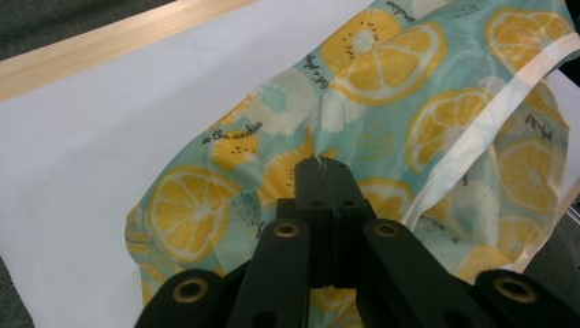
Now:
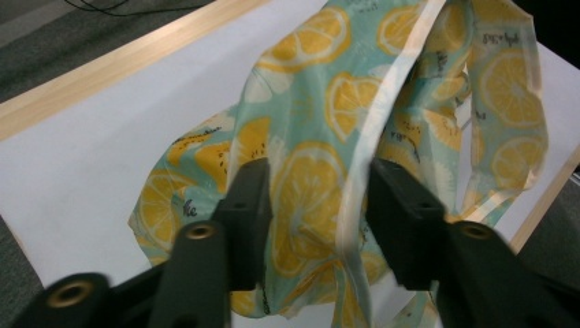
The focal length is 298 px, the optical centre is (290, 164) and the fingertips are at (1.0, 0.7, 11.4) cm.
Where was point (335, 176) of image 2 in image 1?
[400, 206]
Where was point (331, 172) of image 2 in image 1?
[397, 205]
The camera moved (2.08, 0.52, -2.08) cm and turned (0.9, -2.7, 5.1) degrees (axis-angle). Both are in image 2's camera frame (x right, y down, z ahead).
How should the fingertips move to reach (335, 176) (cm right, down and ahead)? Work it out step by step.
Match in image 1: (400, 206)
Lens distortion: small
With the camera's turn undone = (400, 206) rotated by (-0.9, 2.7, -5.1) degrees = (420, 201)
Disparity in x = 420 − 335 = 85 px
Pixels from centre = 420 − 290 = 130 px
Depth = (focal length × move right − pixels from centre × move ahead) ÷ disparity = (298 × 2.08 − 130 × (-2.08)) ÷ 85 = (619.84 − (-270.4)) ÷ 85 = 890.24 ÷ 85 = 10.5 cm
Right of the camera = (x − centre x) × depth ÷ focal length = (335 − 290) × 10.5 ÷ 298 = 1.6 cm
Down from the camera = (y − centre y) × depth ÷ focal length = (176 − 164) × 10.5 ÷ 298 = 0.4 cm
From the fingertips = (right, down, depth) − fingertips = (1.6, 0.4, 10.5) − (1.0, 0.7, 11.4) = (0.6, -0.3, -0.9) cm
Between the fingers? yes
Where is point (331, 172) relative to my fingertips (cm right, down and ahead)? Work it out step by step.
Match in image 1: (397, 205)
Lens distortion: small
With the camera's turn undone = (397, 205) rotated by (-0.9, 2.7, -5.1) degrees = (417, 200)
Disparity in x = 417 − 331 = 86 px
Pixels from centre = 417 − 290 = 127 px
Depth = (focal length × move right − pixels from centre × move ahead) ÷ disparity = (298 × 2.08 − 127 × (-2.08)) ÷ 86 = (619.84 − (-264.16)) ÷ 86 = 884 ÷ 86 = 10.3 cm
Right of the camera = (x − centre x) × depth ÷ focal length = (331 − 290) × 10.3 ÷ 298 = 1.4 cm
Down from the camera = (y − centre y) × depth ÷ focal length = (172 − 164) × 10.3 ÷ 298 = 0.3 cm
From the fingertips = (right, down, depth) − fingertips = (1.4, 0.3, 10.3) − (1.0, 0.7, 11.4) = (0.4, -0.4, -1.1) cm
Between the fingers? yes
